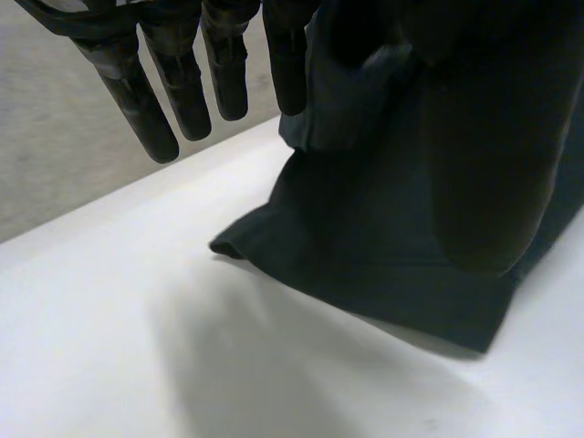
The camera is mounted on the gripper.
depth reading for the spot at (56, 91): 53.1 centimetres
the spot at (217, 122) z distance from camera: 66.7 centimetres
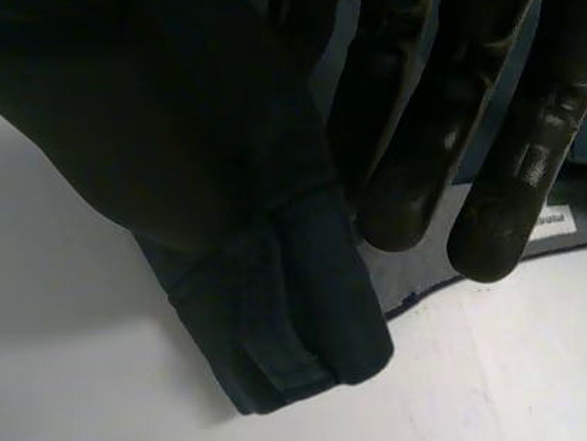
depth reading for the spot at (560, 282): 30.9 centimetres
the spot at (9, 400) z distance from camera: 12.7 centimetres
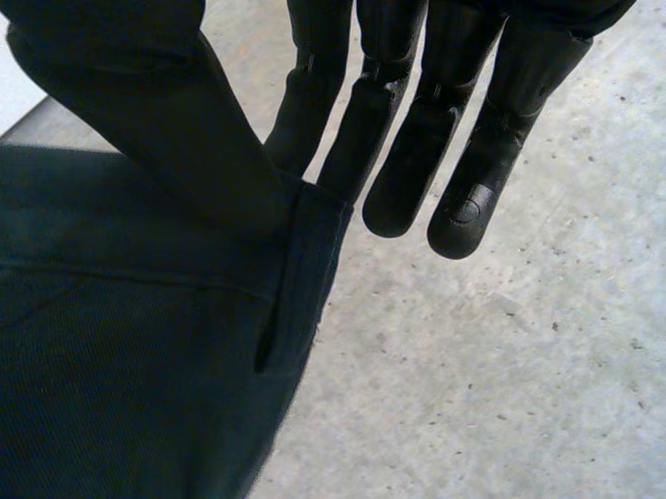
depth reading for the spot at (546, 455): 55.9 centimetres
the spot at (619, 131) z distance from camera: 64.6 centimetres
